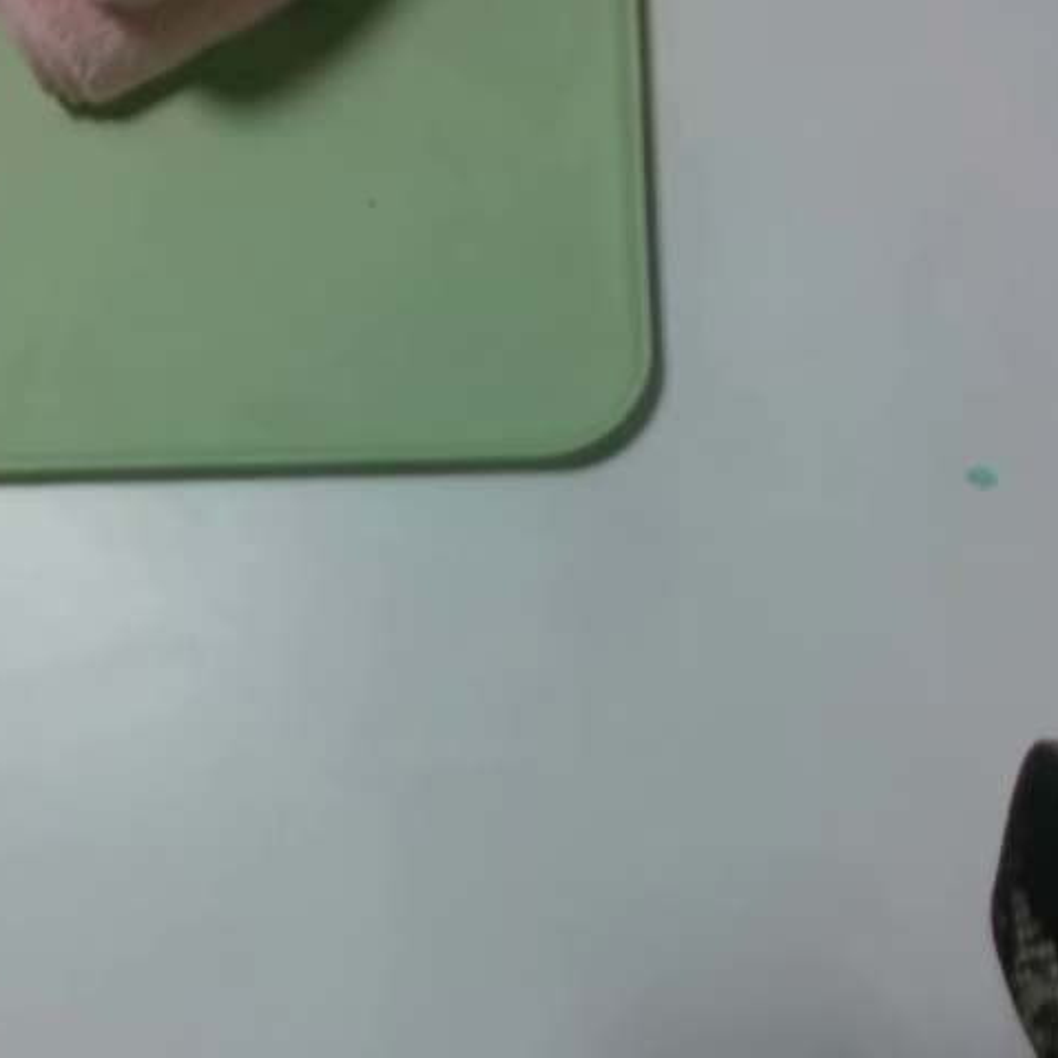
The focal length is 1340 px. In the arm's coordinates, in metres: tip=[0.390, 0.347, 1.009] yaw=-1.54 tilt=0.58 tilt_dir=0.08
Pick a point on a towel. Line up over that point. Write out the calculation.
Towel: at (120, 36)
Spot straight below the gripper: (447, 799)
Offset right in the picture ~ -0.097 m
Offset up in the picture ~ 0.231 m
Picture right, in the arm's axes = (cos(yaw), sin(yaw)) = (cos(-1.54), sin(-1.54)) = (0.031, -1.000)
Picture up, in the arm's axes = (-sin(yaw), cos(yaw)) = (1.000, 0.031)
Move = offset right * picture right + offset up * picture up = -0.097 * (0.031, -1.000) + 0.231 * (1.000, 0.031) = (0.228, 0.104) m
Goal = tip + move = (0.390, 0.347) + (0.228, 0.104) = (0.618, 0.451) m
Distance to move = sqrt(0.228**2 + 0.104**2) = 0.251 m
Lined up before the move (within 0.02 m)? 0.251 >= 0.02, so no
